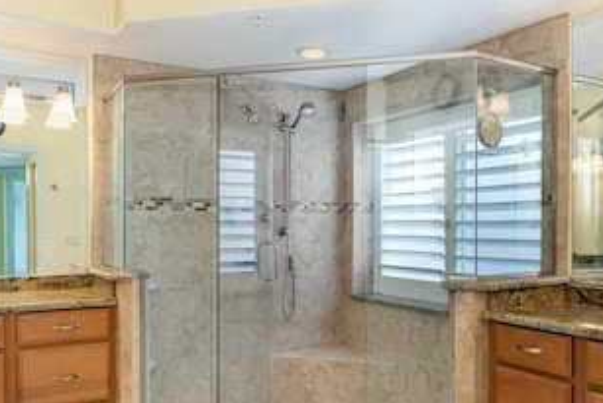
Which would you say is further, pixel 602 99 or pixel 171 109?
pixel 171 109

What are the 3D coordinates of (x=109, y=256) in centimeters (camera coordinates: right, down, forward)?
(-108, 31, 300)

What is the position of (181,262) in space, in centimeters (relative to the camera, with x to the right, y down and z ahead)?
(-65, 34, 291)

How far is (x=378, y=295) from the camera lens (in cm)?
329

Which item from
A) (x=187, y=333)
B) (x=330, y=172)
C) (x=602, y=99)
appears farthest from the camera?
(x=330, y=172)

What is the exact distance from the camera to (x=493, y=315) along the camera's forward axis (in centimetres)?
222

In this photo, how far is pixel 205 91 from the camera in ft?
9.41

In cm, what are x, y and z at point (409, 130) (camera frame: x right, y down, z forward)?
(60, -39, 307)

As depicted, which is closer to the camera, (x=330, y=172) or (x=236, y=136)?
(x=236, y=136)

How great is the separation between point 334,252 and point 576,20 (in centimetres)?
204

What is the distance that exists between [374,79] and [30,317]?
2176mm

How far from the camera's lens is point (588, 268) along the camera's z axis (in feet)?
8.13

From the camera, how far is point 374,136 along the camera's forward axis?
3.35 metres

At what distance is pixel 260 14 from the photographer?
2.57 meters

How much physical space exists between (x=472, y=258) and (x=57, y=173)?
7.37 feet

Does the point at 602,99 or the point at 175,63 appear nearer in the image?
the point at 602,99

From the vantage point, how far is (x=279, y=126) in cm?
363

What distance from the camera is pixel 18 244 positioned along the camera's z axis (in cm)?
285

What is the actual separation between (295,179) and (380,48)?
108 cm

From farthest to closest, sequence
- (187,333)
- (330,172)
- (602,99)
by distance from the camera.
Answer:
(330,172), (187,333), (602,99)

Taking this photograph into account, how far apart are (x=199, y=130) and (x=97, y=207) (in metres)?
0.74

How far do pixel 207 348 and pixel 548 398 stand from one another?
171 centimetres

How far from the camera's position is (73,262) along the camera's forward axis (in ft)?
9.77
